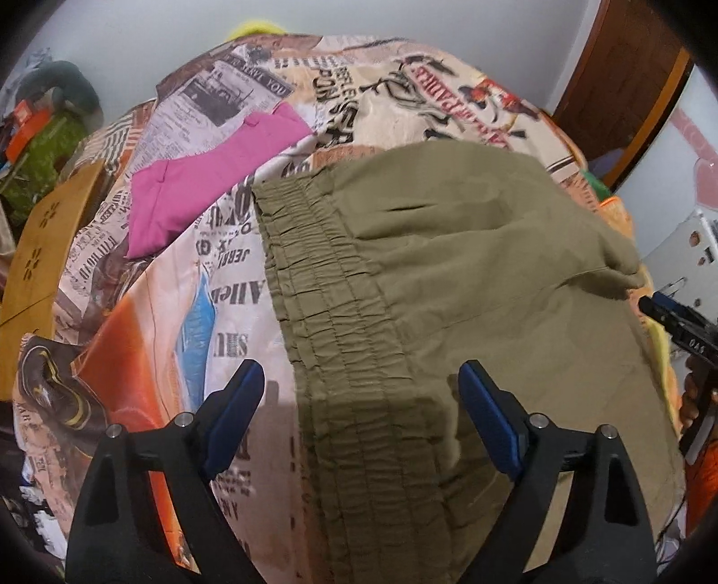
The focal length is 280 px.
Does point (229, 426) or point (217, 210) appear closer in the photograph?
point (229, 426)

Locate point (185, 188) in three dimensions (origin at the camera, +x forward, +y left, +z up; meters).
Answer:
(0.264, 0.209, 0.121)

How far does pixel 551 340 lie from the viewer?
0.13 metres

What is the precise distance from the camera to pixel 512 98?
1.130 feet

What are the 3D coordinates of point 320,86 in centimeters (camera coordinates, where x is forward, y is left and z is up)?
(37.3, 6.8, 34.4)

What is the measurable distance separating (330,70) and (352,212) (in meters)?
0.40

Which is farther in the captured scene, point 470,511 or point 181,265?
point 181,265

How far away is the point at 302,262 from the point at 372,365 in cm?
7.4

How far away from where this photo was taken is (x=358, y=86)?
375mm

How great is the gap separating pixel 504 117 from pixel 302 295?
440mm

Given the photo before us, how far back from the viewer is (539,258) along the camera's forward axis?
0.15 m

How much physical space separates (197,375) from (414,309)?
5.96 inches

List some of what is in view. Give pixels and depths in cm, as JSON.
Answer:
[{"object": "waistband", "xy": [323, 288], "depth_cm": 14.9}, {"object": "bed", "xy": [189, 288], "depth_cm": 20.3}]

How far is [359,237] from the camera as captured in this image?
0.573ft

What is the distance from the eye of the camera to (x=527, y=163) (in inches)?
11.29

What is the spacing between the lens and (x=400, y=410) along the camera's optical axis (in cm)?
11.5

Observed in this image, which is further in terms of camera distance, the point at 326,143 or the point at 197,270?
the point at 326,143

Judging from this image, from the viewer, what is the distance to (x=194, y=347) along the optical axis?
16.7 cm
